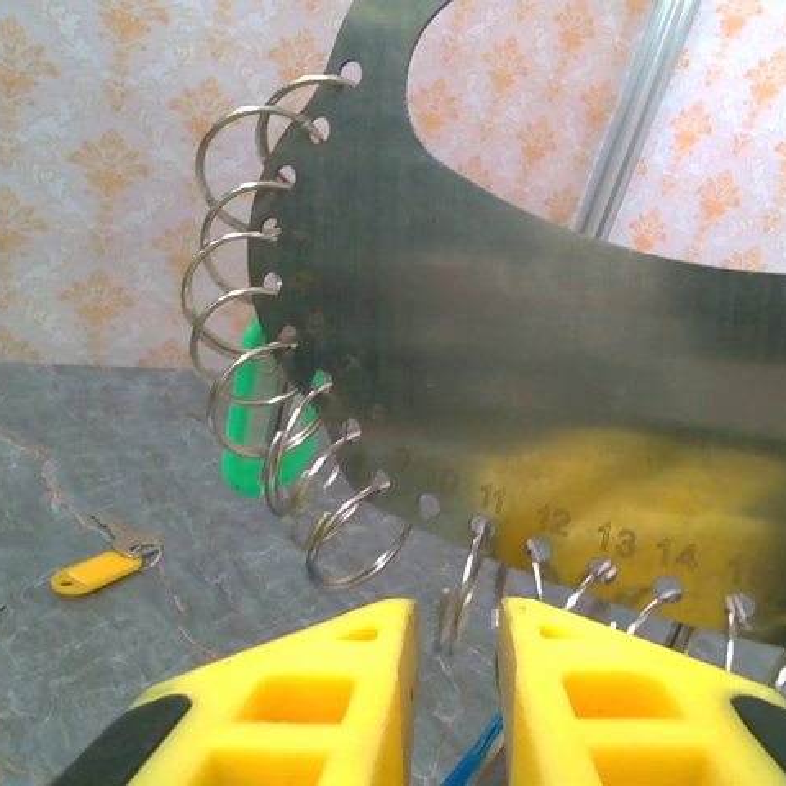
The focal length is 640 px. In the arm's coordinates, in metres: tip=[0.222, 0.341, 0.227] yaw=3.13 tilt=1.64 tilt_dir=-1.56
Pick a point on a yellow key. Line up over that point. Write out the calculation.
Yellow key: pixel (99, 575)
Spot straight below the gripper: below the image
Error right in the image ≈ -0.142 m
Error up in the image ≈ 0.208 m
Image right, in the arm's axes = (cos(yaw), sin(yaw)) = (cos(3.13), sin(3.13)) = (-1.000, 0.012)
Image up, in the arm's axes = (-sin(yaw), cos(yaw)) = (-0.012, -1.000)
Move = error right × image right + error up × image up = -0.142 × (-1.000, 0.012) + 0.208 × (-0.012, -1.000) = (0.140, -0.210) m
Goal = tip + move = (0.222, 0.341) + (0.140, -0.210) = (0.362, 0.131) m
Distance to move = √(0.140² + (-0.210)²) = 0.252 m
Lined up before the move (within 0.02 m)? 0.252 ≥ 0.02, so no
